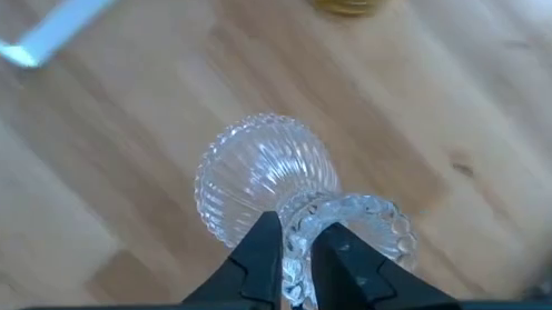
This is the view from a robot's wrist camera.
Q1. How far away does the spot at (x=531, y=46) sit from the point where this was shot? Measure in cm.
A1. ~24.2 centimeters.

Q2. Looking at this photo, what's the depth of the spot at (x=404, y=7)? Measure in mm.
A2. ~228 millimeters.

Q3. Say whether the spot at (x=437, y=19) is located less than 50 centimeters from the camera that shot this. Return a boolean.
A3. True

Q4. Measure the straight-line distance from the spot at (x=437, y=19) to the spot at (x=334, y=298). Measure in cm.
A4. ~21.5 centimeters.

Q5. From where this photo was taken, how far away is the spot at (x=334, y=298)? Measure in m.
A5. ~0.075 meters.

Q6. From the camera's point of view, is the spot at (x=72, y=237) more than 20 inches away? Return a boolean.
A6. False

